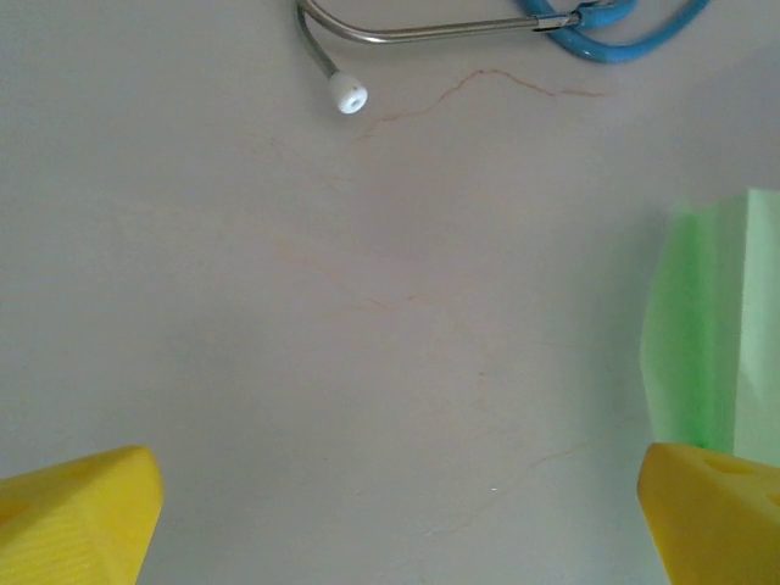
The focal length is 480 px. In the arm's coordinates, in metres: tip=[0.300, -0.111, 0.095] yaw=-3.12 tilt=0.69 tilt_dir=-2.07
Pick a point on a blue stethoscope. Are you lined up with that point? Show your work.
Blue stethoscope: pixel (564, 27)
Spot straight below the gripper: (312, 421)
Offset right in the picture: about 0.110 m
Offset up in the picture: about 0.167 m
Picture right, in the arm's axes = (cos(yaw), sin(yaw)) = (cos(-3.12), sin(-3.12)) = (-1.000, -0.022)
Picture up, in the arm's axes = (-sin(yaw), cos(yaw)) = (0.022, -1.000)
Move = offset right * picture right + offset up * picture up = 0.110 * (-1.000, -0.022) + 0.167 * (0.022, -1.000) = (-0.106, -0.169) m
Goal = tip + move = (0.300, -0.111) + (-0.106, -0.169) = (0.194, -0.280) m
Distance to move = sqrt((-0.106)^2 + (-0.169)^2) = 0.199 m
Lined up (within 0.02 m)? 0.199 >= 0.02, so no
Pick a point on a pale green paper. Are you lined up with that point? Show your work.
Pale green paper: pixel (724, 396)
Spot straight below the gripper: (312, 421)
Offset right in the picture: about 0.132 m
Offset up in the picture: about 0.006 m
Picture right, in the arm's axes = (cos(yaw), sin(yaw)) = (cos(-3.12), sin(-3.12)) = (-1.000, -0.022)
Picture up, in the arm's axes = (-sin(yaw), cos(yaw)) = (0.022, -1.000)
Move = offset right * picture right + offset up * picture up = 0.132 * (-1.000, -0.022) + 0.006 * (0.022, -1.000) = (-0.132, -0.009) m
Goal = tip + move = (0.300, -0.111) + (-0.132, -0.009) = (0.168, -0.120) m
Distance to move = sqrt((-0.132)^2 + (-0.009)^2) = 0.132 m
Lined up (within 0.02 m)? 0.132 >= 0.02, so no
